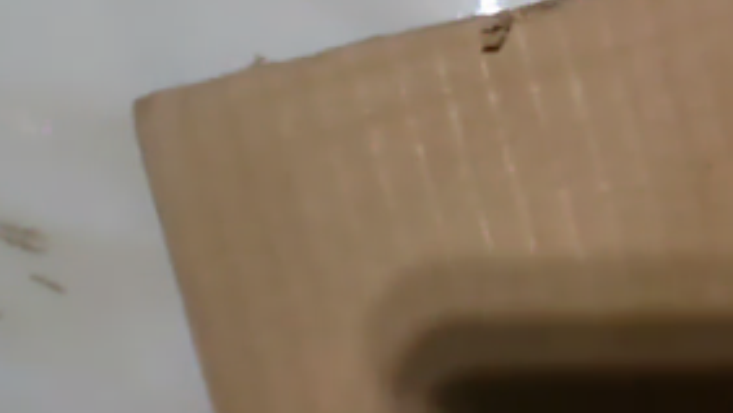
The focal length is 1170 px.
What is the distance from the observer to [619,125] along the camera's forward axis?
221 mm

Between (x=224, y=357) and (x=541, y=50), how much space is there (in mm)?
84

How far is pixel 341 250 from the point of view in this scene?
0.732 ft

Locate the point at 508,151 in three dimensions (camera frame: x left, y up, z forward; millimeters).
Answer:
(-27, 10, 222)

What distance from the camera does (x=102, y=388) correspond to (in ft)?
0.769

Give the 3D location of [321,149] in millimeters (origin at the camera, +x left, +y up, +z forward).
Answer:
(9, 11, 224)

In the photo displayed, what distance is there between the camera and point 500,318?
8.71 inches

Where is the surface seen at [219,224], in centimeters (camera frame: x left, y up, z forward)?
(2.8, -0.3, 22.5)

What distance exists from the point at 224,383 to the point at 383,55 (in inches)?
2.72

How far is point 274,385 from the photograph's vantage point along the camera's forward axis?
0.736 feet

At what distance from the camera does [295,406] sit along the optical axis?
22.4 centimetres

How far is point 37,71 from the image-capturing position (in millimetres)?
237

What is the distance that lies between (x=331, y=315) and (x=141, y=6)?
0.233ft

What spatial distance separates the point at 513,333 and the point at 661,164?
0.043m

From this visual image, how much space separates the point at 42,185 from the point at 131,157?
1.8 cm

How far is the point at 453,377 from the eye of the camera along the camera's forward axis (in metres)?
0.221

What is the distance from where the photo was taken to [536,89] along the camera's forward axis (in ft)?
0.727

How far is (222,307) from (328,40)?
0.183ft
